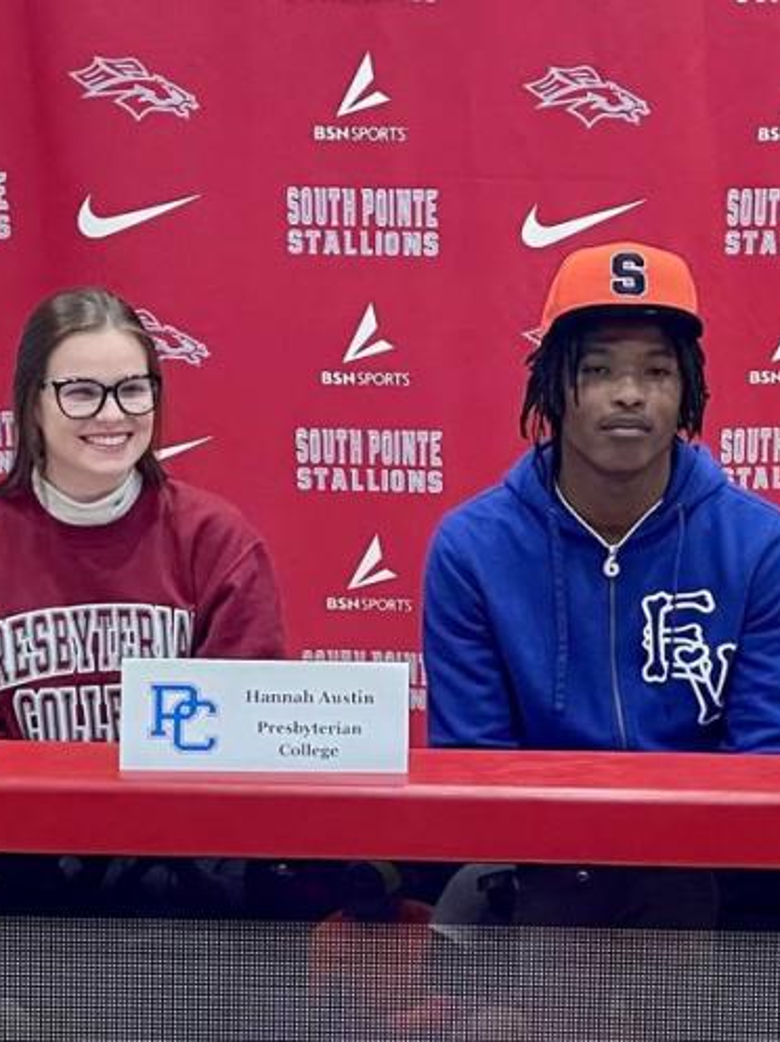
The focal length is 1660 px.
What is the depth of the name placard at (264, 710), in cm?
106.1
